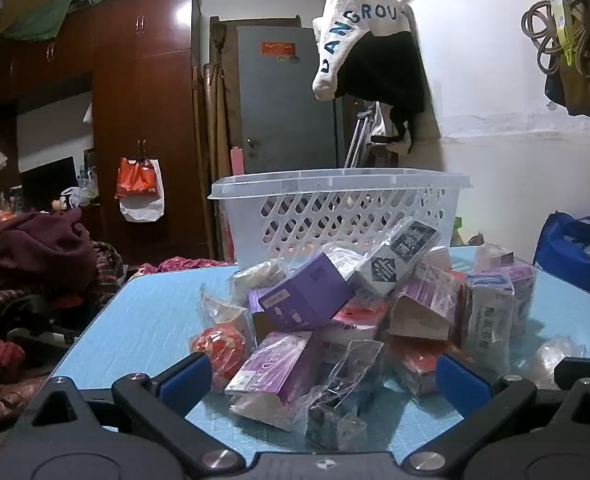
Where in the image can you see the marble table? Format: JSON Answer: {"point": null}
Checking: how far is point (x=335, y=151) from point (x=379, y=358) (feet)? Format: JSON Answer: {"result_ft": 9}
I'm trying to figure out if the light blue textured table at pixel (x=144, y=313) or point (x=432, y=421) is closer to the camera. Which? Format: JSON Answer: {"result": "point (x=432, y=421)"}
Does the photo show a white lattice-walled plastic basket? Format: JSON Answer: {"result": true}
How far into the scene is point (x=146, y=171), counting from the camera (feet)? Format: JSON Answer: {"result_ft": 7}
